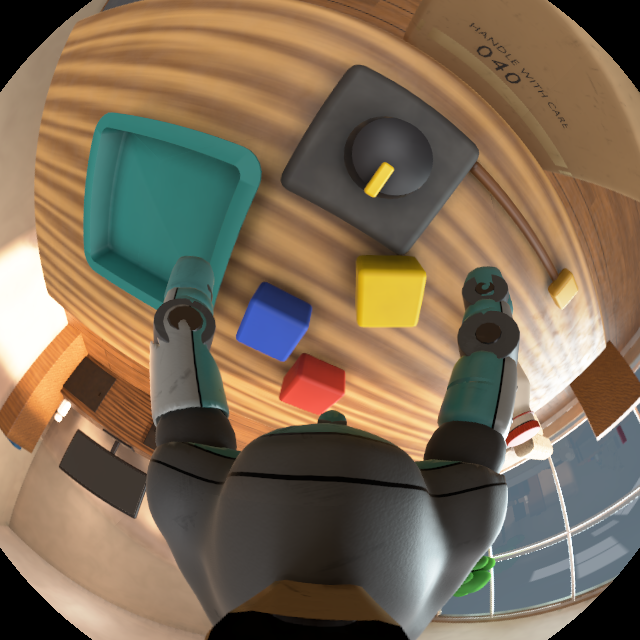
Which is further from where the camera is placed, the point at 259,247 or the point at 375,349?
the point at 375,349

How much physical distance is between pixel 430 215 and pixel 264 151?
8.40 inches

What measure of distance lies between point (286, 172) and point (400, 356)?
1.150 ft

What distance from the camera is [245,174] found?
20.6 centimetres

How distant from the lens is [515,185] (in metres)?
0.211

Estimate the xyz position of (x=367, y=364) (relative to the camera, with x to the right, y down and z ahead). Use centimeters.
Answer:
(8.9, 8.4, 43.3)

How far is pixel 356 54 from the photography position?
0.478ft

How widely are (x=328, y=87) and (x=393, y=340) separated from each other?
15.33 inches

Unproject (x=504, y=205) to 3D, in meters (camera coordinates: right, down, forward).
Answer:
(0.246, -0.152, 0.221)

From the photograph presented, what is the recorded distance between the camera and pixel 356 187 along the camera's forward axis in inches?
8.88

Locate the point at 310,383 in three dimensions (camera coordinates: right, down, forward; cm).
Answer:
(-1.6, 10.6, 38.4)

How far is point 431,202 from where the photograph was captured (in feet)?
0.734

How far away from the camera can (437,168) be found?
199 millimetres

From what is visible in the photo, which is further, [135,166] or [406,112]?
[135,166]

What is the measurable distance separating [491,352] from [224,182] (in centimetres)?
32.6

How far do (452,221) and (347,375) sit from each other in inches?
13.08

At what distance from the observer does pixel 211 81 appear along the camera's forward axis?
0.167 m

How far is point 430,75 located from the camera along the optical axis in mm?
149

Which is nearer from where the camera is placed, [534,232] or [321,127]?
[321,127]

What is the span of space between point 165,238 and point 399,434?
28.56 inches

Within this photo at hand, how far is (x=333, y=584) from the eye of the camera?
0.050 ft

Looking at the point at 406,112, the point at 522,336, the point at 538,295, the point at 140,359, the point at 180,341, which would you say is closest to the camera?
the point at 180,341

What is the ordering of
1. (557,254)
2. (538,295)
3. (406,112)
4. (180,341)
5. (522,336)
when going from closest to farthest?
(180,341), (406,112), (557,254), (538,295), (522,336)
